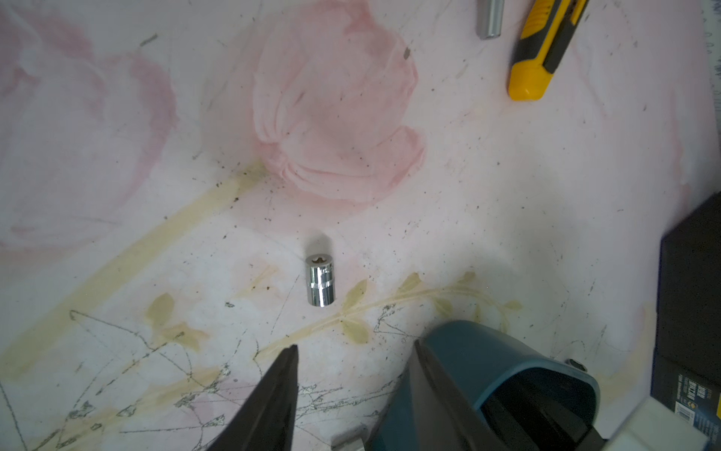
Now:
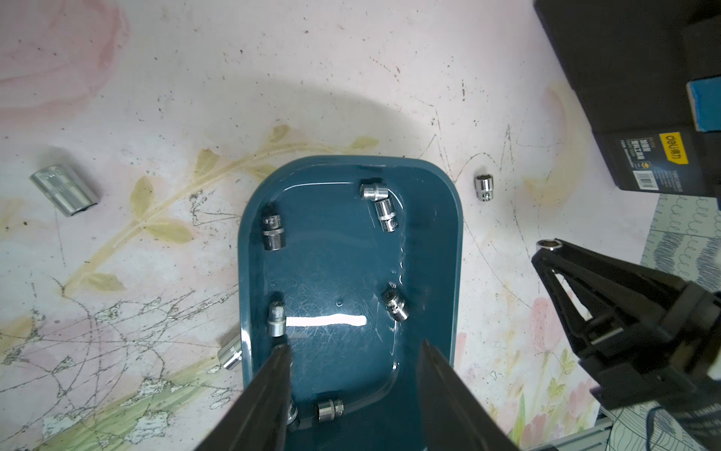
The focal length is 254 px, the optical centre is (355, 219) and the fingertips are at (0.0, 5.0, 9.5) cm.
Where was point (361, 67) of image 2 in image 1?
[540, 246]
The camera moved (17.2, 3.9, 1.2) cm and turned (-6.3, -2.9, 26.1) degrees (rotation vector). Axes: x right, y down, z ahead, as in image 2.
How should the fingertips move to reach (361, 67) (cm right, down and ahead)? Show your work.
Same point in image 1: (540, 246)
Lens distortion: small
Corrected for the turn = (540, 246) rotated by (6.3, 2.9, -26.1) degrees = (549, 128)
Shift in x = 549 - 361 = 188 px
Pixels from centre = 549 - 355 = 194 px
Depth = (focal length × move right - pixels from centre × move ahead) / shift = (254 × 17.2 - 194 × 1.2) / 188 = (4368.8 - 232.8) / 188 = 4136 / 188 = 22.0 cm
Right of the camera ≈ 0.5 cm
Down from the camera ≈ -12.3 cm
From the fingertips = (right, down, depth) - fingertips = (0.5, -12.3, 22.0) - (0.0, 5.0, 9.5) = (0.5, -17.3, 12.5) cm
Between the fingers? no
